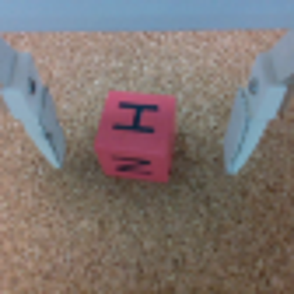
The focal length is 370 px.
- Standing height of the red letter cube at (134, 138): 4 centimeters
